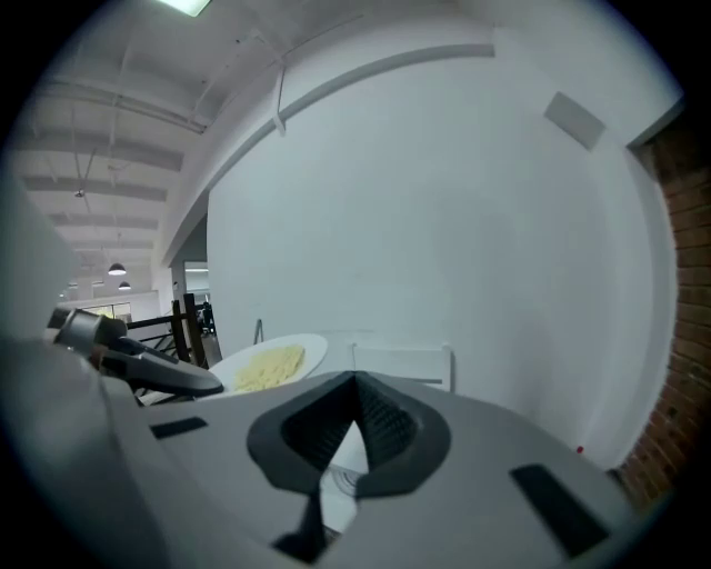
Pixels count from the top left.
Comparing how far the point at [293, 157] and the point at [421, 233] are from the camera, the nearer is the point at [421, 233].
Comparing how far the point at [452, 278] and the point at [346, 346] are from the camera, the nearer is the point at [452, 278].
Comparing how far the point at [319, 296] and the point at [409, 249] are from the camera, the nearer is the point at [409, 249].
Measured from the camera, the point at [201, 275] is 151.1 inches away.
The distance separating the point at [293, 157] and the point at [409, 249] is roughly 27.8 inches.
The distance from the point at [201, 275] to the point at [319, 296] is 211.5 inches.
